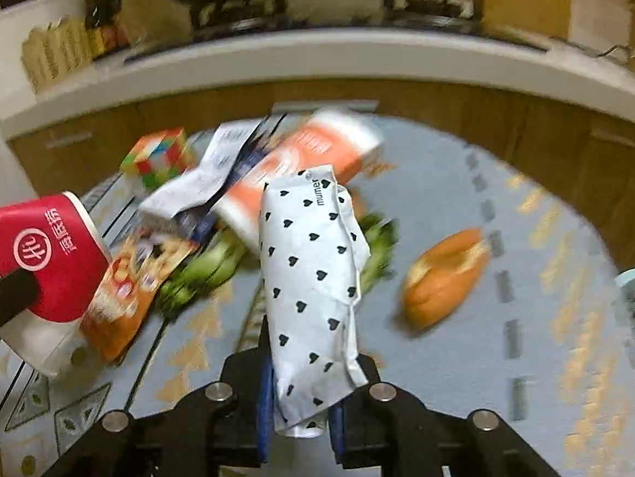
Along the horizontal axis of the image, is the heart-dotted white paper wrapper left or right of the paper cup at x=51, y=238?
Right
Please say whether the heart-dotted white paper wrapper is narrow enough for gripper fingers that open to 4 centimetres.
Yes
